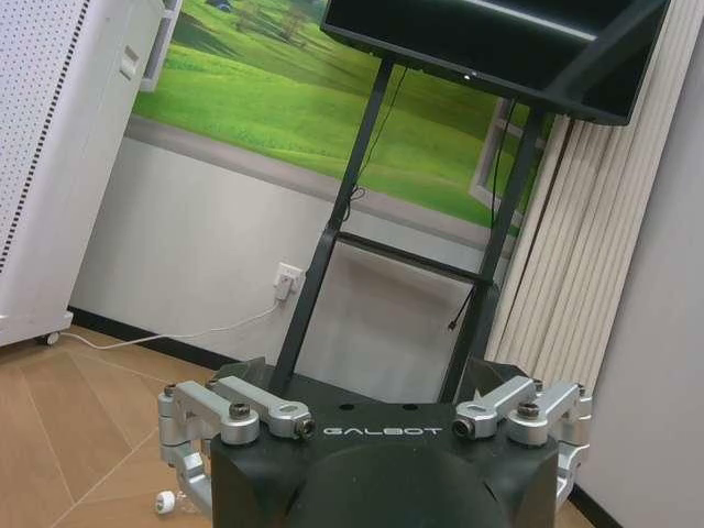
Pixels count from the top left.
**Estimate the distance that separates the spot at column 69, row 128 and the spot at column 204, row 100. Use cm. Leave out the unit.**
56.3

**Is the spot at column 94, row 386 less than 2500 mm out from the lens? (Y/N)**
Y

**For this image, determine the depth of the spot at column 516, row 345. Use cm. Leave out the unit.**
135.7

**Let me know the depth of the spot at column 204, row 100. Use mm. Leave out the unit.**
1476

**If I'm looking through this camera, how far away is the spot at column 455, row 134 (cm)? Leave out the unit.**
148.7

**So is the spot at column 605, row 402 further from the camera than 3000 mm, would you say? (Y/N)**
N

